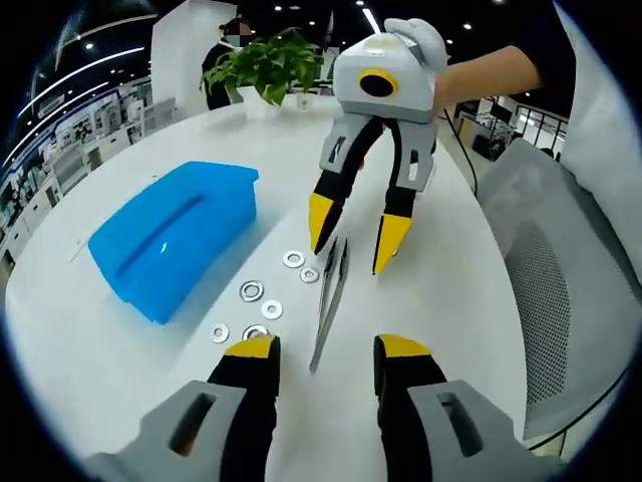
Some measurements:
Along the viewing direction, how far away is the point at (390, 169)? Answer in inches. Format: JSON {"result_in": 13.8}
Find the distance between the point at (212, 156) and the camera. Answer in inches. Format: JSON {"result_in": 14.2}
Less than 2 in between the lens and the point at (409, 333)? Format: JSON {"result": false}
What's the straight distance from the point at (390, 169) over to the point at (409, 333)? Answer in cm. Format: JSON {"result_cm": 29.4}
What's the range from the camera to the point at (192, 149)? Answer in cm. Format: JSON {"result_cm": 40.6}
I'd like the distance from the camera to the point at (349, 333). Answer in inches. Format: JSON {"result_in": 5.4}
